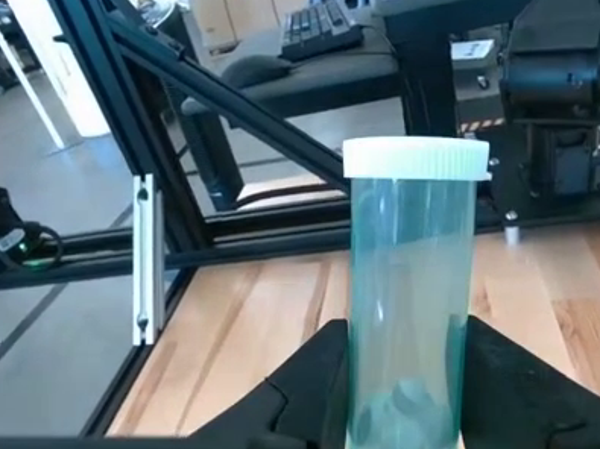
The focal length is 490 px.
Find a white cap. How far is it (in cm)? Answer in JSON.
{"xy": [416, 160], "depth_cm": 7.9}
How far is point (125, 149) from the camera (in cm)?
43.6
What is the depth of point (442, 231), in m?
0.08
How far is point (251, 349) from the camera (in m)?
0.39
